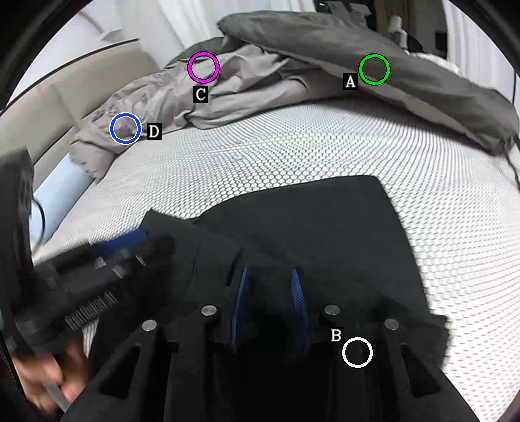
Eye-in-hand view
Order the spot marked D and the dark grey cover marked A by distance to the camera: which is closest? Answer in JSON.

{"value": "dark grey cover marked A"}

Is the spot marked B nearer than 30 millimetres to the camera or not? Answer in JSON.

{"value": false}

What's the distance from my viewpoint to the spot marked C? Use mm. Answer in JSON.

{"value_mm": 365}

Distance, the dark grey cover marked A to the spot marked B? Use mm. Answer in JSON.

{"value_mm": 380}

